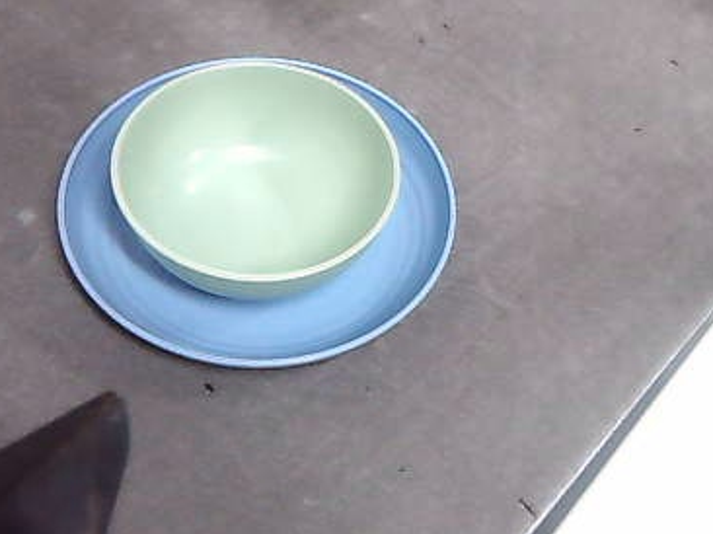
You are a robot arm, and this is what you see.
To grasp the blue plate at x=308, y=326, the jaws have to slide left.
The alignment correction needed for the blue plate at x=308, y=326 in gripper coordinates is 77 mm left and 145 mm down.
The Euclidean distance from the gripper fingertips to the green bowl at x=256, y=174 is 395 mm.
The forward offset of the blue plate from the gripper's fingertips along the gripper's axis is 290 mm.
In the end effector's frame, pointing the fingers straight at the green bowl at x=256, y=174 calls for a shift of 115 mm left and 90 mm down.
